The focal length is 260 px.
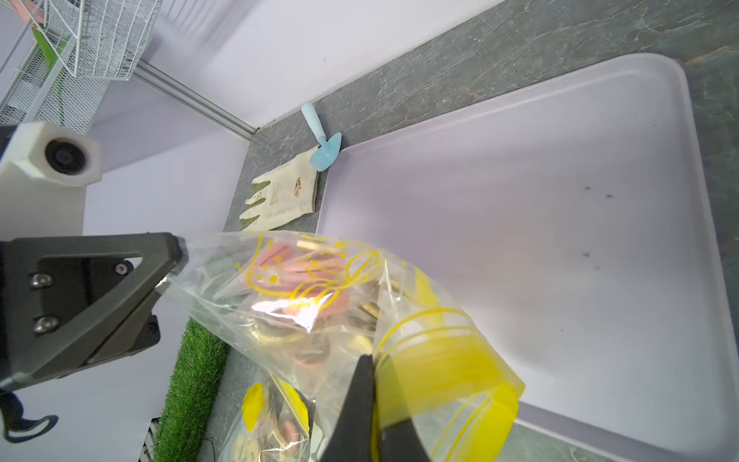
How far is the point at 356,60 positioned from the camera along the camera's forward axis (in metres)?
0.464

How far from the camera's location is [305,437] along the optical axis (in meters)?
0.285

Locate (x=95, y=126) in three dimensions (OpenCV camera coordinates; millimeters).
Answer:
(-584, -192, 547)

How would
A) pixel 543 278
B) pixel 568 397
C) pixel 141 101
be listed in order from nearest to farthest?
pixel 568 397 → pixel 543 278 → pixel 141 101

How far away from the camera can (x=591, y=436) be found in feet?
0.552

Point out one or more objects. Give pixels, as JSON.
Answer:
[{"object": "yellow zip strip", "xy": [447, 360]}]

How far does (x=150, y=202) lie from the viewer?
0.605 m

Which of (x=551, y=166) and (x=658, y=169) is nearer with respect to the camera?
(x=658, y=169)

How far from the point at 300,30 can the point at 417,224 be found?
380mm

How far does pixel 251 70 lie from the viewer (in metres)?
0.548

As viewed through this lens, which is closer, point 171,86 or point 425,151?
point 425,151

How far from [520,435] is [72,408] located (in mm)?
790

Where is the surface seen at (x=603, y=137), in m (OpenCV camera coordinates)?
(0.189, -0.065, 0.209)

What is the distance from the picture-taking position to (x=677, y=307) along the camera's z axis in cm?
16.0

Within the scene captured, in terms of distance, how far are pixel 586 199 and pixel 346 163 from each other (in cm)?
29.8

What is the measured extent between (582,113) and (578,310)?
156 millimetres

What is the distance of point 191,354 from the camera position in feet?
1.570

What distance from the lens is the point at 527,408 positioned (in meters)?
0.192
